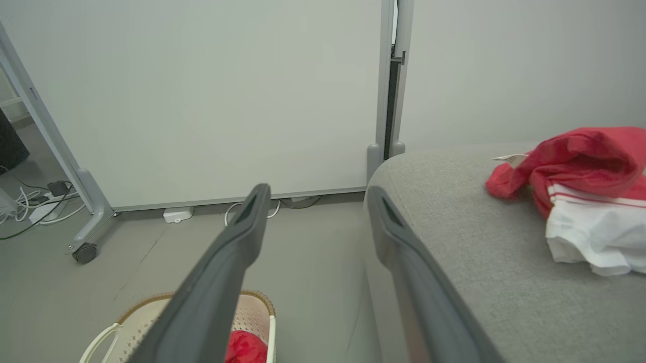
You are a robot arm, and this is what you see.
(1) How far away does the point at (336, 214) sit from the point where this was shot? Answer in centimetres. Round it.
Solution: Somewhere near 87 cm.
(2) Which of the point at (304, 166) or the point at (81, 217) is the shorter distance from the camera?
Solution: I'd say the point at (304, 166).
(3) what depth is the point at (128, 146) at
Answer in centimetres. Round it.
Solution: 74 cm or so.
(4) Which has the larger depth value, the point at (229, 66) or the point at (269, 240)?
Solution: the point at (269, 240)
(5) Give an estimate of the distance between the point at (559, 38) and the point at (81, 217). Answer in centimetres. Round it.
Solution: Approximately 174 cm.
